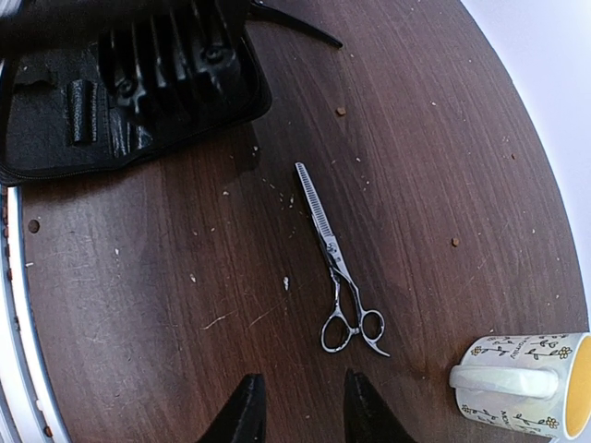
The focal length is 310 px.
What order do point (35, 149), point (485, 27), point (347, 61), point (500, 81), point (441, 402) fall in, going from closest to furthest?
point (35, 149) < point (441, 402) < point (347, 61) < point (500, 81) < point (485, 27)

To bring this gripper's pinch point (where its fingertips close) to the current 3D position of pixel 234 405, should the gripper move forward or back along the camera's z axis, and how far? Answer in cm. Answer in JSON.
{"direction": "back", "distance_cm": 2.1}

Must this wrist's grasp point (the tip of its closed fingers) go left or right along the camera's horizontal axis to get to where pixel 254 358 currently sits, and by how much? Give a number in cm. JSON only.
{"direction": "left", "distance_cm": 3.3}

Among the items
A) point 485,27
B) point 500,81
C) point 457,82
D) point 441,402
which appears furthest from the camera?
point 485,27

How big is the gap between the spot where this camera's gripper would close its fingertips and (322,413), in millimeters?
139

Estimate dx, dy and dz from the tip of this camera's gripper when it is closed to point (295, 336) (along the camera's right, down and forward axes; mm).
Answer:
(-5, 27, 117)

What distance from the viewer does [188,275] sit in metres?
0.195

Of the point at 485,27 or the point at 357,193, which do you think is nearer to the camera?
the point at 357,193

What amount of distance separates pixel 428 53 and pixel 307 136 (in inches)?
10.09

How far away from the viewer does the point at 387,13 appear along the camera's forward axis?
36.1cm

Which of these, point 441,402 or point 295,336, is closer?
point 295,336

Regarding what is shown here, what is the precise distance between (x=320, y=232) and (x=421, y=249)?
10.2 cm

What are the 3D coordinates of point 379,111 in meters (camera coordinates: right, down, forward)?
(0.078, -0.108, 0.294)

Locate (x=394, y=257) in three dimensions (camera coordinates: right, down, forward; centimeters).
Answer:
(7.9, 3.2, 25.4)

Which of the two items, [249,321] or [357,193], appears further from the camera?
[357,193]

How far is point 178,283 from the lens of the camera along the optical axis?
7.54 inches

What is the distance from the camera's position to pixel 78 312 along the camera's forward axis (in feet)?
0.531

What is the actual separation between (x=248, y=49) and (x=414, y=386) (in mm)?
298

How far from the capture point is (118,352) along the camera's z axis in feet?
0.543

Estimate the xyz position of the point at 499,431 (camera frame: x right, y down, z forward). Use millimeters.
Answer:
(227, 242, 250)

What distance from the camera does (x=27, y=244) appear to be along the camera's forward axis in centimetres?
15.8

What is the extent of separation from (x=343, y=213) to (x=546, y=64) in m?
0.523

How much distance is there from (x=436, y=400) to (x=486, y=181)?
25.3 centimetres

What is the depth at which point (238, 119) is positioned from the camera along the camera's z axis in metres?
0.202

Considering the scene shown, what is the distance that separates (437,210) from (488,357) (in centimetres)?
14.7

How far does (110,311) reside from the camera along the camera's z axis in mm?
171

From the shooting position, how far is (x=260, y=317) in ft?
0.672
